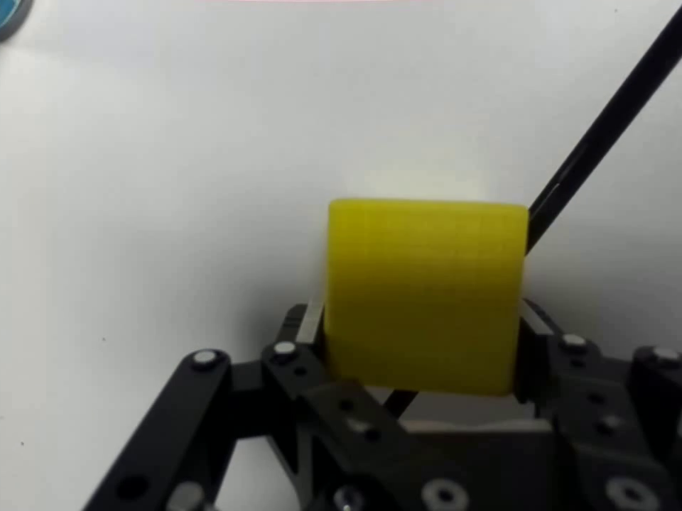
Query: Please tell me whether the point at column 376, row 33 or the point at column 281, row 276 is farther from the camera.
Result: The point at column 281, row 276
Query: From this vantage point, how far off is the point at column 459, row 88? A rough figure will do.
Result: 0.16m
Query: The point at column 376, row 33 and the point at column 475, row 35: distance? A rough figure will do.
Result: 0.03m
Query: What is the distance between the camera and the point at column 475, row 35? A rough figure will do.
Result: 0.16m
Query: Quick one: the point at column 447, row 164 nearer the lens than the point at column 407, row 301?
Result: No
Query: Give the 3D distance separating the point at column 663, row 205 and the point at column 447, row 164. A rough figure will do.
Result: 0.07m
